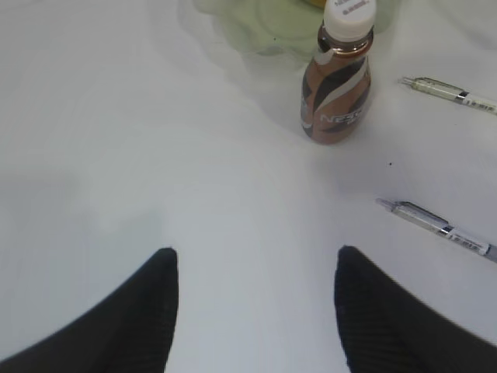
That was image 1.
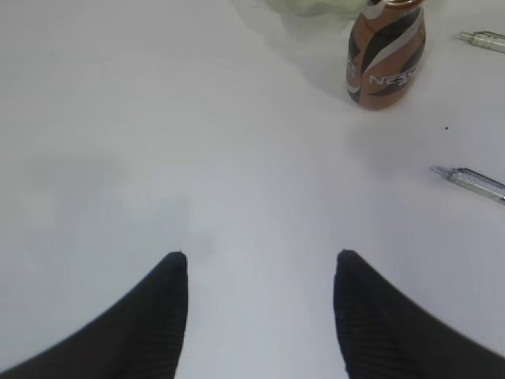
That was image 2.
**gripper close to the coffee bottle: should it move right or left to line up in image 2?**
Right

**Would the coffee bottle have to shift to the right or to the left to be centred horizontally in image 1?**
Left

